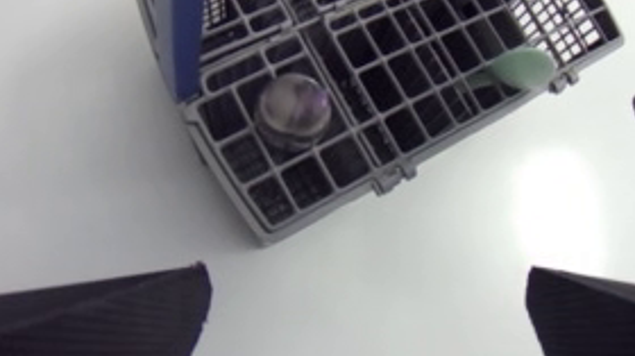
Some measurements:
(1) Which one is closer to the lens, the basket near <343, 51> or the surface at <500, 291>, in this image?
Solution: the basket near <343, 51>
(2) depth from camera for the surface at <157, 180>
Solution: 30.9 centimetres
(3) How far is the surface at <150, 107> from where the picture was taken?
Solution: 31.7 centimetres
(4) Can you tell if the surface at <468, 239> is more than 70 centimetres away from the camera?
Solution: no
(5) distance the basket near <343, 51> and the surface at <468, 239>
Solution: 16.8 centimetres
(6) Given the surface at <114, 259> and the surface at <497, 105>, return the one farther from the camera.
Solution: the surface at <114, 259>
